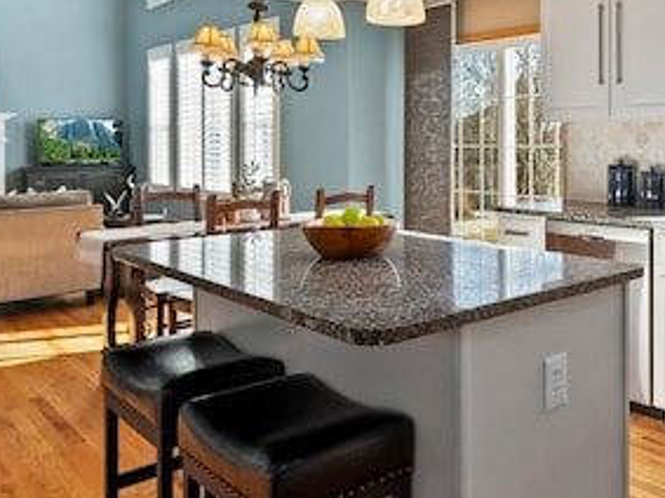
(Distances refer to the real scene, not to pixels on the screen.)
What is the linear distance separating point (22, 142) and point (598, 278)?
9627 mm

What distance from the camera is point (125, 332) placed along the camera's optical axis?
5.31 metres

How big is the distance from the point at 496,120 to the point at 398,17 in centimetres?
337

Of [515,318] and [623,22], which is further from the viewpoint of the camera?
[623,22]

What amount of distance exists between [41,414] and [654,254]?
2885mm

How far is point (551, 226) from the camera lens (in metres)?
3.38

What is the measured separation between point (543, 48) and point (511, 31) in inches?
58.6

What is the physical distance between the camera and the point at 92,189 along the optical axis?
10.3 meters

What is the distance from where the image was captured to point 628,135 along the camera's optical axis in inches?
148

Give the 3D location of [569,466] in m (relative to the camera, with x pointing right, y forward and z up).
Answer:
(0.60, 1.81, -0.54)

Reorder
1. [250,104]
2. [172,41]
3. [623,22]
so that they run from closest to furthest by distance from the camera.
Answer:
[623,22], [250,104], [172,41]

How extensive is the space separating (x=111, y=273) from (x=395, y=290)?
308 centimetres

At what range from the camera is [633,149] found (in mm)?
3759

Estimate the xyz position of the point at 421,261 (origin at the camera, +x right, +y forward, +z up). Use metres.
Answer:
(0.26, 2.10, -0.03)

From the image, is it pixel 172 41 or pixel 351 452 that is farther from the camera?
pixel 172 41

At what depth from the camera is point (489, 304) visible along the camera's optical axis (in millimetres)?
1531

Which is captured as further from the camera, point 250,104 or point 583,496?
point 250,104

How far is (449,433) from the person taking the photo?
1.63 metres

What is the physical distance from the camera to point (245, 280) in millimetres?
1914

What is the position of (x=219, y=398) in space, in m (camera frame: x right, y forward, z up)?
(-0.24, 1.86, -0.34)

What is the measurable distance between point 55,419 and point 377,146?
139 inches

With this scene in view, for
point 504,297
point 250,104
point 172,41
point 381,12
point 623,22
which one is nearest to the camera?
point 504,297

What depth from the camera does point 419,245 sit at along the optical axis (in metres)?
2.41
